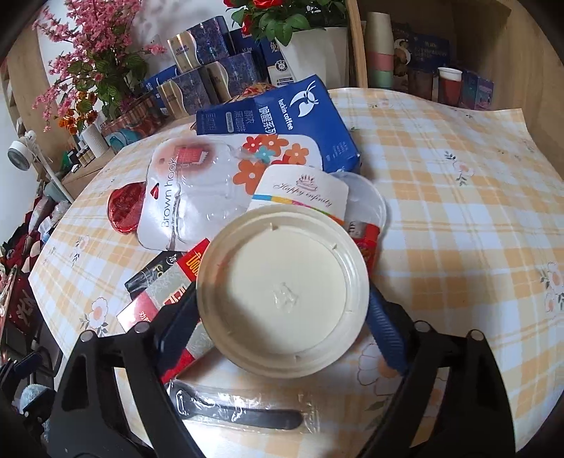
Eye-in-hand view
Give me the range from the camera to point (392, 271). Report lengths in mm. That's 135mm.
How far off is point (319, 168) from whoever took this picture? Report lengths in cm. Somewhere near 18.2cm.
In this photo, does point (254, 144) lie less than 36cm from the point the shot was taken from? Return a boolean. True
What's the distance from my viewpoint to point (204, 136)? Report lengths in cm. The camera is 18.1cm from point (204, 136).
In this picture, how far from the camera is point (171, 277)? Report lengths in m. Close to 0.120m.
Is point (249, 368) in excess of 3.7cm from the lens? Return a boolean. True
